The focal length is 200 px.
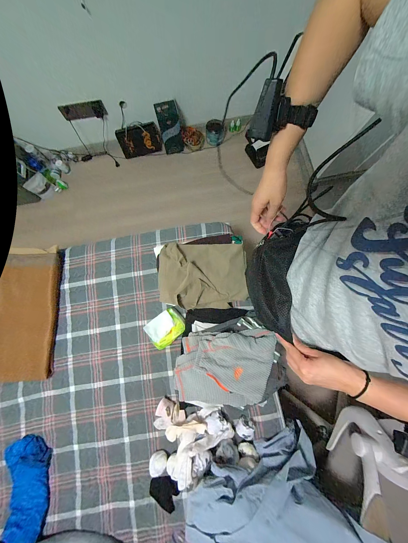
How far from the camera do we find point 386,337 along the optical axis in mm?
249

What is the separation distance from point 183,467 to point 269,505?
261 millimetres

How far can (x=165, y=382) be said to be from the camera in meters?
0.754

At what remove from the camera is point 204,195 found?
1.393m

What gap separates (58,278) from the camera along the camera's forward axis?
2.671ft

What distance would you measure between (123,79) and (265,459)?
72.08 inches

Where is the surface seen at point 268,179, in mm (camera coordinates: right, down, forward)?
(114, -163, 348)

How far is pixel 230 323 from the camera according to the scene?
70.6 centimetres

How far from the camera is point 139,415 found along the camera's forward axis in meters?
0.731

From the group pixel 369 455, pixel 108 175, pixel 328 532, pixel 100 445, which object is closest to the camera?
pixel 328 532

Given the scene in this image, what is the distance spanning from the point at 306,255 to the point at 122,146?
1589 mm

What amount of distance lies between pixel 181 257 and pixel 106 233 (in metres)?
1.085

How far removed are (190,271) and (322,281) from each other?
424 mm

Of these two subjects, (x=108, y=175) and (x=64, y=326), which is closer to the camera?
(x=64, y=326)

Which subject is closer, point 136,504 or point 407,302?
point 407,302

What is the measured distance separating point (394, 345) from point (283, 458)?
0.647 meters

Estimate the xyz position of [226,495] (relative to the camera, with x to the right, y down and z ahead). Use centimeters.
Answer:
(6.2, 61.5, 53.8)

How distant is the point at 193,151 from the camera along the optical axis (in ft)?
4.859

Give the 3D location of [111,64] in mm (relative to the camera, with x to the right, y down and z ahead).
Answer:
(-477, -1066, 1008)

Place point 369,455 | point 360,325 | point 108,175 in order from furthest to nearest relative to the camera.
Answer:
point 108,175
point 369,455
point 360,325

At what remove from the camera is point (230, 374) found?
24.15 inches

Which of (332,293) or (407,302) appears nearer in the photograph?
(407,302)

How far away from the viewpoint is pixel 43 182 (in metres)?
1.374
